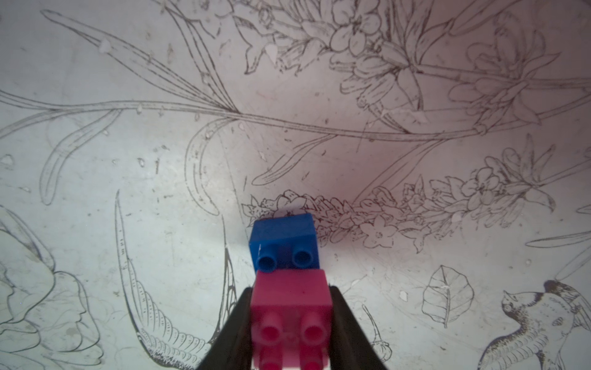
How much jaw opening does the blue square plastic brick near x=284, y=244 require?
31 millimeters
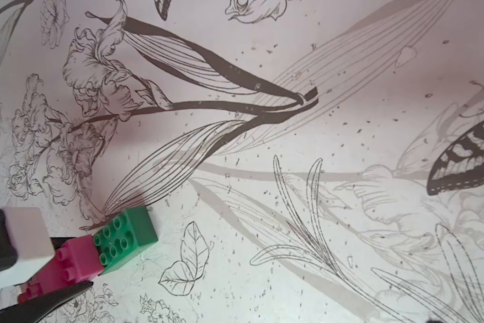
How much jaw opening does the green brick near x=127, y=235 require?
33 millimeters
